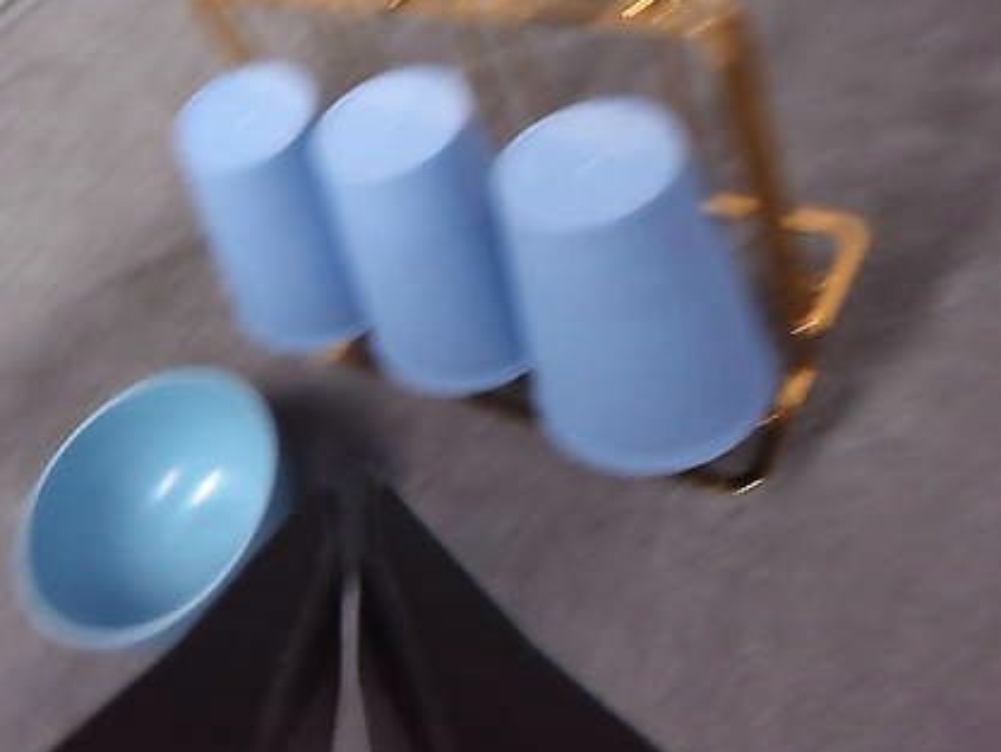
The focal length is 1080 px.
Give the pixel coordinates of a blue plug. not visible
